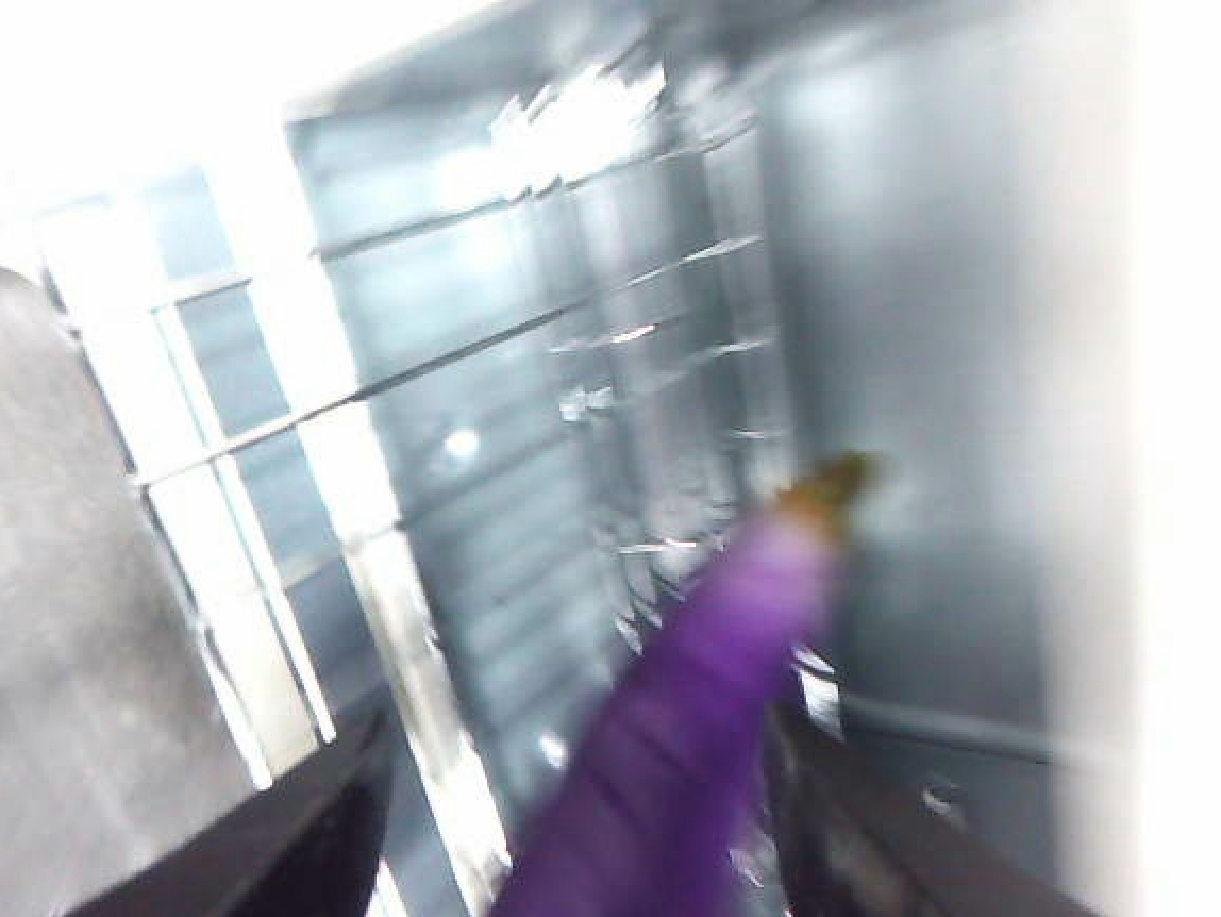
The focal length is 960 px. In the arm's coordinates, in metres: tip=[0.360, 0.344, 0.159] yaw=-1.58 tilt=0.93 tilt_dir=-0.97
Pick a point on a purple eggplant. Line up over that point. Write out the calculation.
Purple eggplant: at (677, 818)
Going straight down, the gripper lands at: (133, 680)
Error right in the picture ≈ 0.055 m
Error up in the picture ≈ -0.022 m
Picture right, in the arm's axes = (cos(yaw), sin(yaw)) = (cos(-1.58), sin(-1.58)) = (-0.009, -1.000)
Picture up, in the arm's axes = (-sin(yaw), cos(yaw)) = (1.000, -0.009)
Move = error right * picture right + error up * picture up = 0.055 * (-0.009, -1.000) + (-0.022) * (1.000, -0.009) = (-0.022, -0.055) m
New position = tip + move = (0.360, 0.344) + (-0.022, -0.055) = (0.338, 0.289) m
Distance to move = sqrt((-0.022)^2 + (-0.055)^2) = 0.059 m
Lined up already (within 0.02 m)? 0.059 >= 0.02, so no
